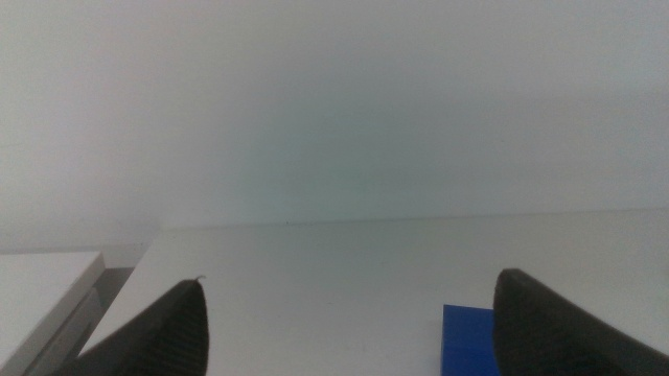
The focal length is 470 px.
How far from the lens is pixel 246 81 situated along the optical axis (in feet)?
1.896

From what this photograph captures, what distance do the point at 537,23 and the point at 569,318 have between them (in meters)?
0.560

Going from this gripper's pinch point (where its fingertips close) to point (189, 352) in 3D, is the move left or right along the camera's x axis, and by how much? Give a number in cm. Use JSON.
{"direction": "left", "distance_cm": 3.6}

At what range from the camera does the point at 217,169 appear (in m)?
0.620

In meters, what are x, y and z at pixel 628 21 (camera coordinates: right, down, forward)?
(0.352, -0.200, 0.567)

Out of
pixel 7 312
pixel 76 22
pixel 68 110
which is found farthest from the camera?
pixel 68 110

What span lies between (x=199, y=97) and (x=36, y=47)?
19.2 cm

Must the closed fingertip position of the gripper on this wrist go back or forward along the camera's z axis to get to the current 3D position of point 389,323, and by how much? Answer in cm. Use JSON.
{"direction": "forward", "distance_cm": 33.1}

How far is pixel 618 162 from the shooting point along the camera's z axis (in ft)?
2.090

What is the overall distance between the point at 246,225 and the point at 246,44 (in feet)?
0.789

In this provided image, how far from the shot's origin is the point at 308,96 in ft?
1.926

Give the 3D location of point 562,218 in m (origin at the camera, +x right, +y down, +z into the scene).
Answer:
(0.314, 0.042, 0.653)

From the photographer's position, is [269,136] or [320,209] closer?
[269,136]

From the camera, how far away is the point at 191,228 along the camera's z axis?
65.2cm

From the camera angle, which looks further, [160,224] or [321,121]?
[160,224]

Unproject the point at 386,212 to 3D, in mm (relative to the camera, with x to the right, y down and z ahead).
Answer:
(72, 34, 652)

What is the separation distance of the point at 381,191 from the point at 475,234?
13.4cm

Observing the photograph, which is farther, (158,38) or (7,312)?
(158,38)

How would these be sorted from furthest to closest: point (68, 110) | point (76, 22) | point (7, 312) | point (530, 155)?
point (530, 155) > point (68, 110) > point (76, 22) > point (7, 312)

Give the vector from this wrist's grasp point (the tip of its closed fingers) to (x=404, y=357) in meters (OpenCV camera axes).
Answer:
(0.056, 0.114, 0.286)

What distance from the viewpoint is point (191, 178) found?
624mm

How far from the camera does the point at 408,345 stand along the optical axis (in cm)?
42.1

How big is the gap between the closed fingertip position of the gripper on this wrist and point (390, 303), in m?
0.375

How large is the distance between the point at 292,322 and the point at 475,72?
36.9cm

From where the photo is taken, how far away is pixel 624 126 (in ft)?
2.027

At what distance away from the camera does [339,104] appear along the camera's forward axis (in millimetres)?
592

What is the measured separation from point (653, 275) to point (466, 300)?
215mm
